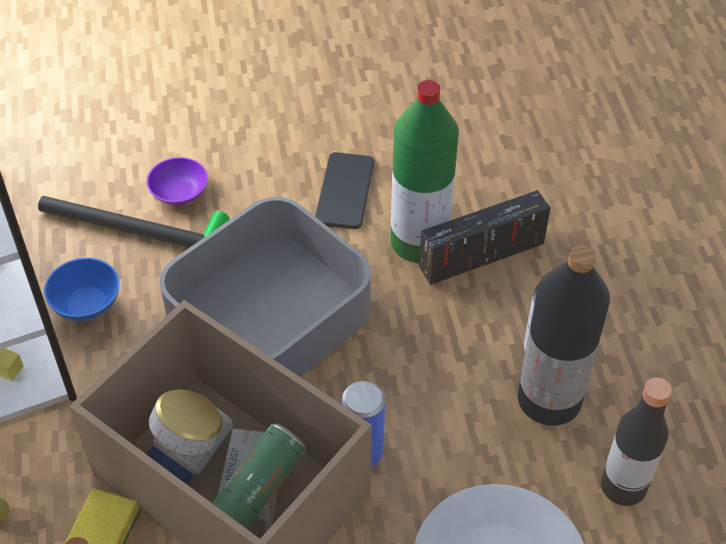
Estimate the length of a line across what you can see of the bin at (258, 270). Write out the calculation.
Physical span: about 26.2 cm
Opposite edges: (197, 243), (366, 320)
Span in the image = sqrt((366 - 197)^2 + (320 - 243)^2) = 186 px
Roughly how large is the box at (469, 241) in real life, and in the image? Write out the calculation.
Physical span: about 20.0 cm
Opposite edges: (419, 259), (549, 213)
Span in the image = sqrt((549 - 419)^2 + (259 - 213)^2) = 138 px
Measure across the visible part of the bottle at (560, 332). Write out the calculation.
Physical span: about 8.7 cm
Opposite edges: (530, 325), (598, 343)
Span in the image = sqrt((598 - 530)^2 + (343 - 325)^2) = 70 px
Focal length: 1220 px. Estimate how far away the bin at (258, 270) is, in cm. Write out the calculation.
Distance = focal length * physical span / span in the image = 1220 * 26.2 / 186 = 171.8 cm
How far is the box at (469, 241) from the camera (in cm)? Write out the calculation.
Distance = focal length * physical span / span in the image = 1220 * 20.0 / 138 = 176.8 cm
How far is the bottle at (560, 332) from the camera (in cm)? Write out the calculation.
Distance = focal length * physical span / span in the image = 1220 * 8.7 / 70 = 151.6 cm
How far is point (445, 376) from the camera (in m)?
1.687
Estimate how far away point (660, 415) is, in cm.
142.4
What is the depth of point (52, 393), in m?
1.653
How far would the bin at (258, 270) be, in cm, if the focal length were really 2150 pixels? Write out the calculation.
Distance = focal length * physical span / span in the image = 2150 * 26.2 / 186 = 302.8 cm
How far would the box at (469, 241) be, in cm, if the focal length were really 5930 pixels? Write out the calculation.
Distance = focal length * physical span / span in the image = 5930 * 20.0 / 138 = 859.4 cm
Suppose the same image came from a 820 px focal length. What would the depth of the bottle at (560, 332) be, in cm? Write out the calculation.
Distance = focal length * physical span / span in the image = 820 * 8.7 / 70 = 101.9 cm
